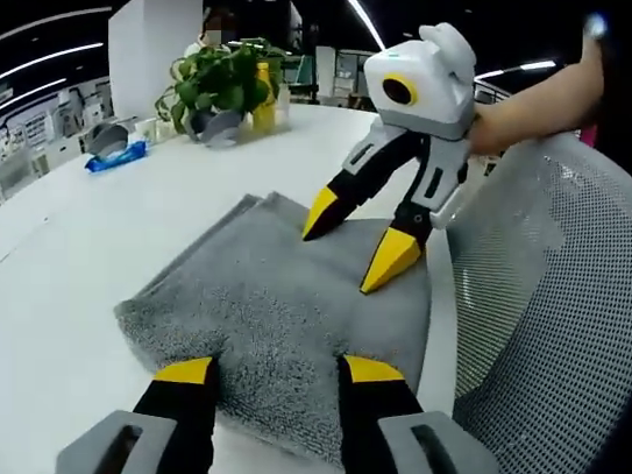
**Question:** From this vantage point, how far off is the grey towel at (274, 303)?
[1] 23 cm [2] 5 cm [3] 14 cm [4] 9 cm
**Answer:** [3] 14 cm

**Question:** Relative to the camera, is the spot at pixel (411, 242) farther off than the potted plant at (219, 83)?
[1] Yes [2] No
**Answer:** [2] No

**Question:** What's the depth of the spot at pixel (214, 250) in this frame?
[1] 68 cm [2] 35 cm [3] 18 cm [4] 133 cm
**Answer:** [3] 18 cm

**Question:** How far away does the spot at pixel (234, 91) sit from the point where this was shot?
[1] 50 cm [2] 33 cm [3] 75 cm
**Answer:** [1] 50 cm

